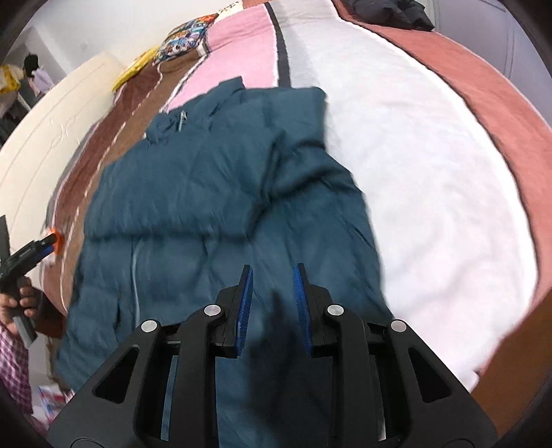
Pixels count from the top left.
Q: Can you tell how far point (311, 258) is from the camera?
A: around 19.6 cm
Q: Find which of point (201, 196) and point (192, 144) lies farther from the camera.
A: point (192, 144)
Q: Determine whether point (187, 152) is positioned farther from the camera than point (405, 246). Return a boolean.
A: true
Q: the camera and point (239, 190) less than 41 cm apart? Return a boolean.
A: true
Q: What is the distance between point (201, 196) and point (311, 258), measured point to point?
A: around 13.2 cm
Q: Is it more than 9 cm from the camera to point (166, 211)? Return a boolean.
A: true
